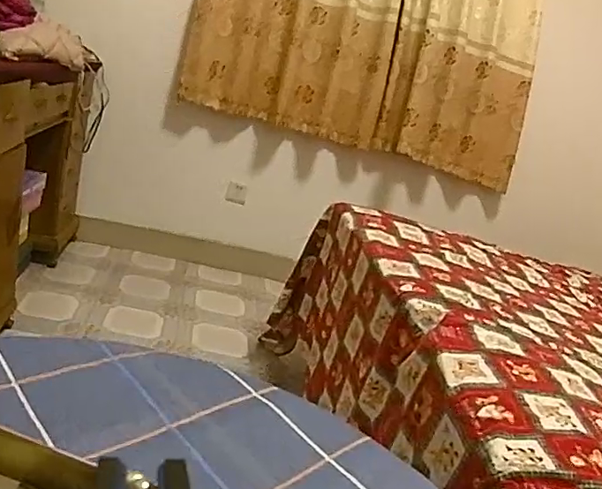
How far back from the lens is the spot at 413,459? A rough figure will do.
approximately 69 centimetres
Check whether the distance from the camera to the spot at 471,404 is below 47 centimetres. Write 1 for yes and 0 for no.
0
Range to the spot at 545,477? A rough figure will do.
approximately 48 centimetres
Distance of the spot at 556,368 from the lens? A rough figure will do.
approximately 76 centimetres
